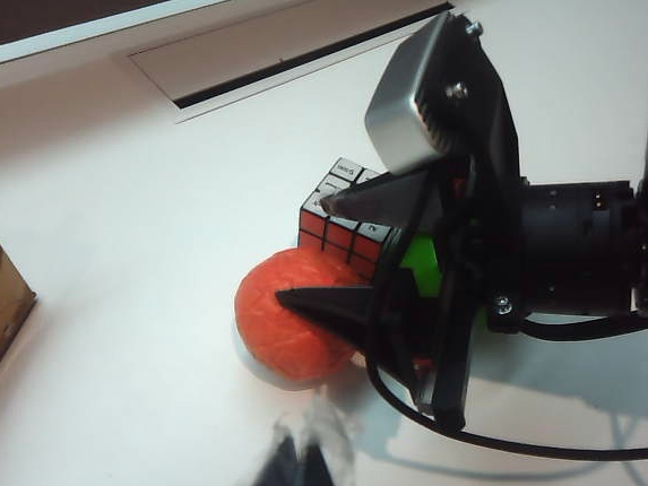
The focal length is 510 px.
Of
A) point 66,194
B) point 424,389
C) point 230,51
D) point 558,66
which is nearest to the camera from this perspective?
point 424,389

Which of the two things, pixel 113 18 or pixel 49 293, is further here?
pixel 113 18

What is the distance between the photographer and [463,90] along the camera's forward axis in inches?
6.63

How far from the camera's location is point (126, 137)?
426mm

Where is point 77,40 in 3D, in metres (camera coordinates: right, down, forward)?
(-0.232, -0.191, 0.501)

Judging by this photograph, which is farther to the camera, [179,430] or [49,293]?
[49,293]

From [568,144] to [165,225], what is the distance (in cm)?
36.8

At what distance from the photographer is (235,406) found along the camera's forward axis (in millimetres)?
294

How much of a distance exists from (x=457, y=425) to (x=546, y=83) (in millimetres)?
466

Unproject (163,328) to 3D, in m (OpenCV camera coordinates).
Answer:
(-0.099, 0.053, 0.322)

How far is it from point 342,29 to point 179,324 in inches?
15.22

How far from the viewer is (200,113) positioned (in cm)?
45.3

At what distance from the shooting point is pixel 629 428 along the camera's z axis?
1.001 feet

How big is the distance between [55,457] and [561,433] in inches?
11.08

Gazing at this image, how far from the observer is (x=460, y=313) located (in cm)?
20.7

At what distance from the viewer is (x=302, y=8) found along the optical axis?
22.95 inches

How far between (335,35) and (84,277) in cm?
36.6

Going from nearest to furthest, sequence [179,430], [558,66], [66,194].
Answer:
[179,430]
[66,194]
[558,66]

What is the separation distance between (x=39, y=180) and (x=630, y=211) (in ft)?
1.25

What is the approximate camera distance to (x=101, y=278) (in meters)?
0.34

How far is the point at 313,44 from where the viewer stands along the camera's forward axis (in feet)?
1.77

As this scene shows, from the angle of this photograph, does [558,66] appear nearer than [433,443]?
No

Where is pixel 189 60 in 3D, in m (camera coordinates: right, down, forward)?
(-0.127, -0.173, 0.500)
